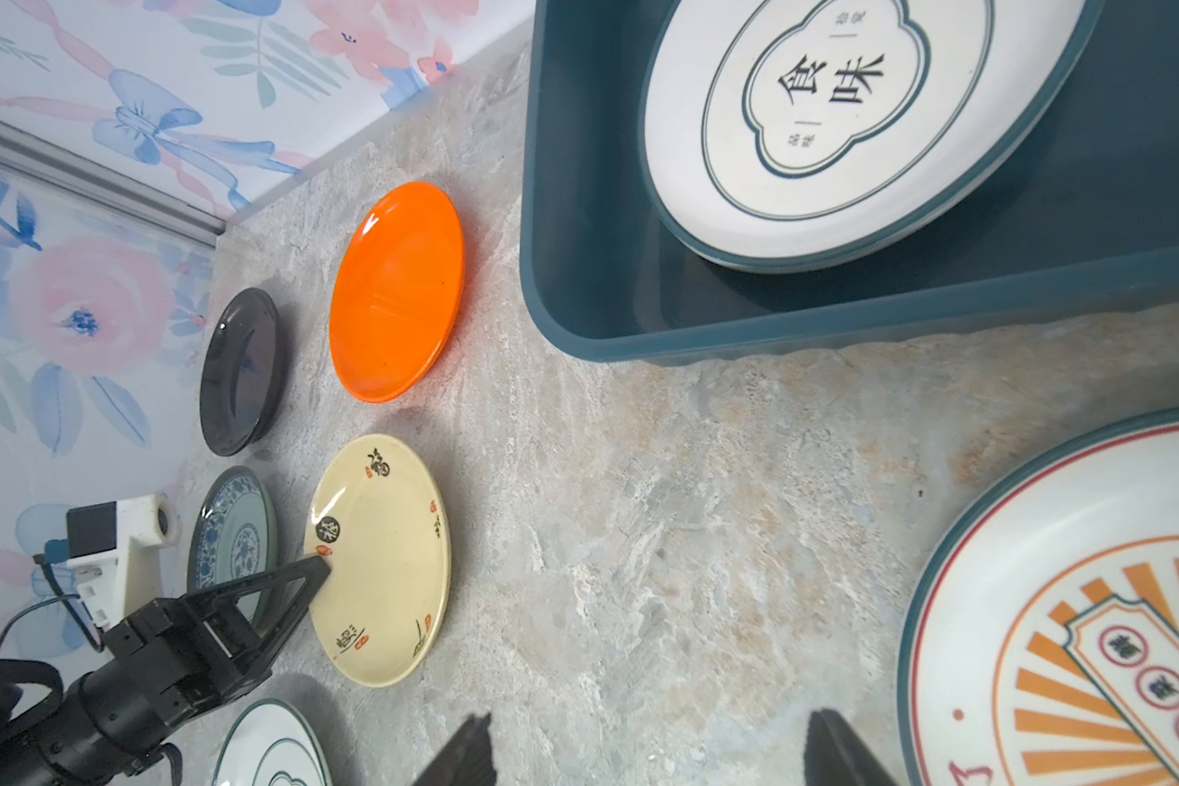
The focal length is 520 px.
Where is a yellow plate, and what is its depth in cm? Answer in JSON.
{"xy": [378, 519], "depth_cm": 37.0}
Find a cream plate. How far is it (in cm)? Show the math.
Location: (833, 108)
Opposite edges: (640, 127), (1031, 127)
Size in the image = 1031 - 640 = 391 px
True size ≈ 16.2 cm
Distance = focal length × true size / size in the image = 520 × 16.2 / 391 = 21.5 cm
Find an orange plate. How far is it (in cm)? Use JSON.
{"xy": [398, 289], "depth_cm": 39.5}
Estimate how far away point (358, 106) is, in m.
0.470
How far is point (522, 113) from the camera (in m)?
0.354
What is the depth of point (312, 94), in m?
0.461
